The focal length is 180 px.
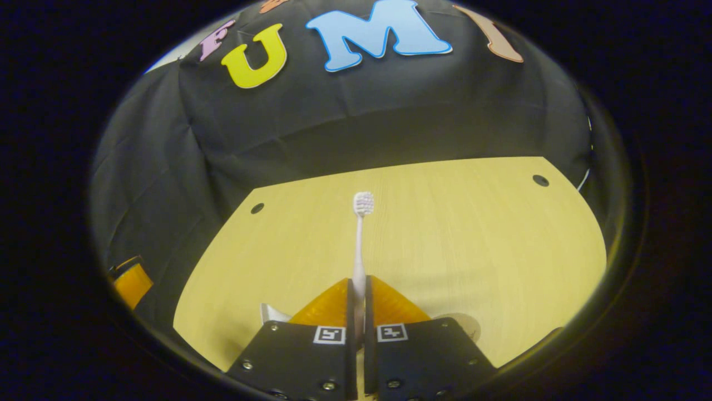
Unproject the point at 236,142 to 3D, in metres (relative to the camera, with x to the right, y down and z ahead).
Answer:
(-0.522, -0.384, 0.646)

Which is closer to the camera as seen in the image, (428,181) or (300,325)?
(300,325)

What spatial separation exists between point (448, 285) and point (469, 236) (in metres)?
0.103

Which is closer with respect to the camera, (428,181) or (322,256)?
(322,256)

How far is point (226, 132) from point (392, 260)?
879mm

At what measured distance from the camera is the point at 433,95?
345 millimetres

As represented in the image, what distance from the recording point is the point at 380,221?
34.5 centimetres

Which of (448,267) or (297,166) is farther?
(297,166)

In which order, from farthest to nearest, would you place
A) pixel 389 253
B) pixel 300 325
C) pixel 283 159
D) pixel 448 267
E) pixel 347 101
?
pixel 283 159 → pixel 347 101 → pixel 389 253 → pixel 448 267 → pixel 300 325

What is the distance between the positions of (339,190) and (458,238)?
32.2cm

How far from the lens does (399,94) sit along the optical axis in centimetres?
37.5

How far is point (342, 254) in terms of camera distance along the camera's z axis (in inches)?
12.03

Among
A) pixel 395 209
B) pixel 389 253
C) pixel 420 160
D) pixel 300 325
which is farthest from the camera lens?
pixel 420 160

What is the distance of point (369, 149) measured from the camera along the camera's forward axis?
538 millimetres

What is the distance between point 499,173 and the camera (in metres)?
0.337

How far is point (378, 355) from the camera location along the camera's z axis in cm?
5.2

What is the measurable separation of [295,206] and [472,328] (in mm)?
483

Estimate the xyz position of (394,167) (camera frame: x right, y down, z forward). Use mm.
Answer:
(124, -163, 501)

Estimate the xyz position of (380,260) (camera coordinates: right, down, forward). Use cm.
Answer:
(4.6, 7.6, 27.9)

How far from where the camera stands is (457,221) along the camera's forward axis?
28.5 cm

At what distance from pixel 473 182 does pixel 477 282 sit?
0.879 feet

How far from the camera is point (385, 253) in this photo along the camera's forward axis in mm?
287

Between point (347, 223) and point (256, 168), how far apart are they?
637mm
